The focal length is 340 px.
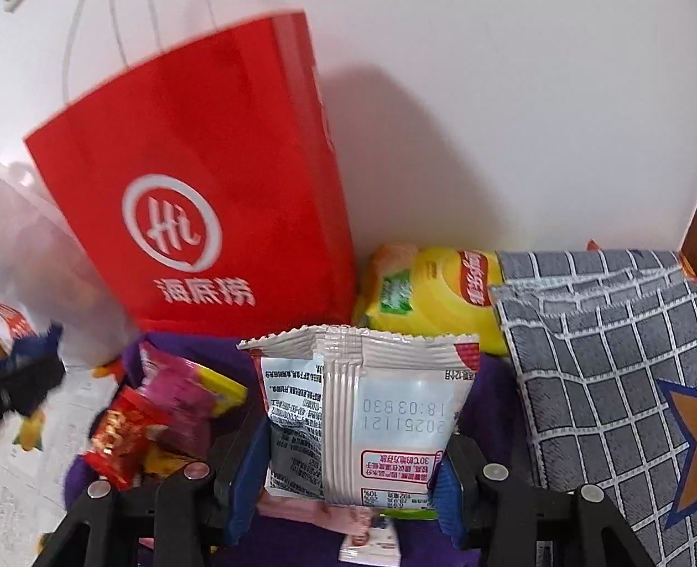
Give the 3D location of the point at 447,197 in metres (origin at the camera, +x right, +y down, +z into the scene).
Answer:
(0.097, -0.086, 0.321)

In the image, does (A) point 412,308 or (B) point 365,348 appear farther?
(A) point 412,308

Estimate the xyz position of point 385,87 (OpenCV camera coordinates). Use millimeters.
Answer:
(31, -169, 258)

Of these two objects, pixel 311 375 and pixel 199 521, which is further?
pixel 311 375

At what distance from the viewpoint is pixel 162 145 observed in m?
0.17

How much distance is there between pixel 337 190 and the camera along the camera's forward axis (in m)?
0.27

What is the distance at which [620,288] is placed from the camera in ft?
0.80

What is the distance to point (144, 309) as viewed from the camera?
11.48 inches

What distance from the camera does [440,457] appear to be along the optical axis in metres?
0.08

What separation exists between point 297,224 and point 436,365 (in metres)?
0.14

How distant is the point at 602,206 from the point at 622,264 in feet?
0.27

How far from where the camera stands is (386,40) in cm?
22.9

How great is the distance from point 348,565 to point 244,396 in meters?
0.16

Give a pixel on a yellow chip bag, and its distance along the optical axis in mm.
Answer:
(433, 292), 287 mm

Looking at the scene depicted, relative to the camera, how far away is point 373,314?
281 mm

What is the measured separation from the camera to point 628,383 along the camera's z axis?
205mm

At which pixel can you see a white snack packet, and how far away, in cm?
(367,413), 8.3 cm

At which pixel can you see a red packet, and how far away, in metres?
(124, 434), 0.179 metres

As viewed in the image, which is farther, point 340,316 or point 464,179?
point 464,179

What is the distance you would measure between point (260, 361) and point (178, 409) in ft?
0.55
